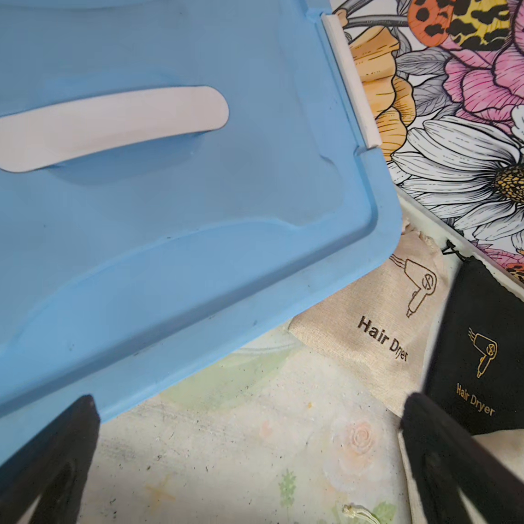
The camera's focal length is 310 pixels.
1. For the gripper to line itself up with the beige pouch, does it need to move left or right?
right
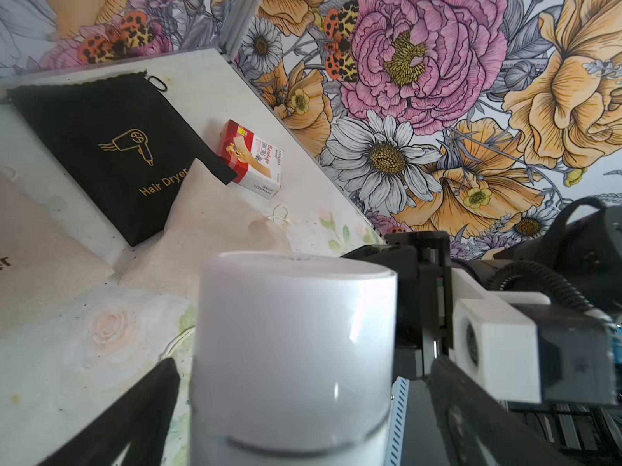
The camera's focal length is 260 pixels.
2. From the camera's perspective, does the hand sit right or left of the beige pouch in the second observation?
right
